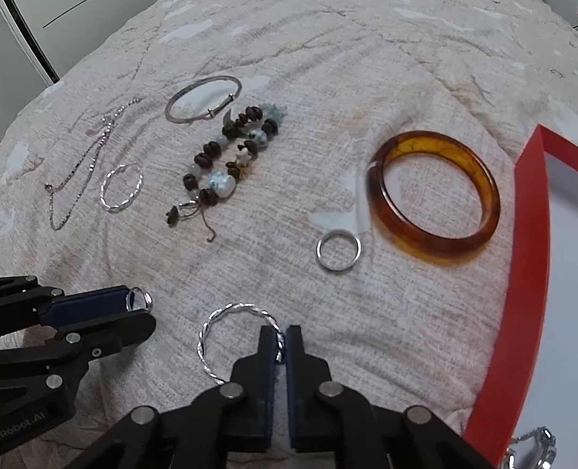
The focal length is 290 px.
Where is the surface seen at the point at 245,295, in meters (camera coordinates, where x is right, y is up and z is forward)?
(-0.019, -0.027, 0.124)

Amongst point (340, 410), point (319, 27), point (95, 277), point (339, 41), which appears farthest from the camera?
point (319, 27)

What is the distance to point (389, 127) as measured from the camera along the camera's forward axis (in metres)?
0.159

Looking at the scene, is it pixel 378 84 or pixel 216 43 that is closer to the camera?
pixel 378 84

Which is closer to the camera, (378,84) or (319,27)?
(378,84)

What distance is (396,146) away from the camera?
5.63 inches

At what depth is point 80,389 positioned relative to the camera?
4.50 inches

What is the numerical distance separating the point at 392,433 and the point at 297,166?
0.133m

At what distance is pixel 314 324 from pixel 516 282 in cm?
9.6

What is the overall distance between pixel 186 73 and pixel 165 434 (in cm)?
29.4

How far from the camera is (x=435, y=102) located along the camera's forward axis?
17.0 centimetres

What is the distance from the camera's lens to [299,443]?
0.200 ft

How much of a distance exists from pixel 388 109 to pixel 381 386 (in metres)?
0.161

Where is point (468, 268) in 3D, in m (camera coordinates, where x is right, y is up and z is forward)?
(0.084, -0.014, 0.114)

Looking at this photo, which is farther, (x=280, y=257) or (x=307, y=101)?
(x=307, y=101)

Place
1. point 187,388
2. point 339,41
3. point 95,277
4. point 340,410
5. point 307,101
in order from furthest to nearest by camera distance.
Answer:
point 339,41
point 307,101
point 95,277
point 187,388
point 340,410

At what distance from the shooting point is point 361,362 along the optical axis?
0.102 m

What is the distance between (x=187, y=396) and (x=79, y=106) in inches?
14.50

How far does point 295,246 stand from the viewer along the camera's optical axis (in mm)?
132

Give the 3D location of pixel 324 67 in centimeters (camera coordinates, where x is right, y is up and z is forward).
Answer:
(3.0, 13.8, 20.6)

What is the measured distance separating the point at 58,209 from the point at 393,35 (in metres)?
0.371

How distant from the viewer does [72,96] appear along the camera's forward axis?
0.310m

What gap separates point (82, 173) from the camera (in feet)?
0.639
